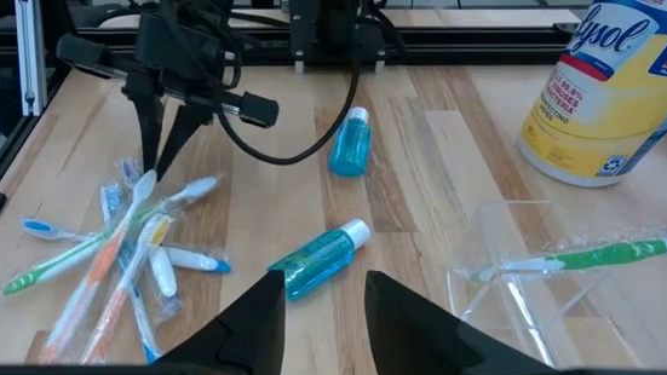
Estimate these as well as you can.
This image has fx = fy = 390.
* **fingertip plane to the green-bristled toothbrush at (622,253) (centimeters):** 10
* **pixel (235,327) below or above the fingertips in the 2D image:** below
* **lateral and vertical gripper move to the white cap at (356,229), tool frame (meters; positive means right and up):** 0.05, -0.07
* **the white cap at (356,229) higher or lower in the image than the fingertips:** higher
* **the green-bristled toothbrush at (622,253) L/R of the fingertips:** right
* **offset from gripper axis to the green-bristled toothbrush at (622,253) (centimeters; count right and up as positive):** 18, -4
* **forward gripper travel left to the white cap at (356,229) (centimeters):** 21
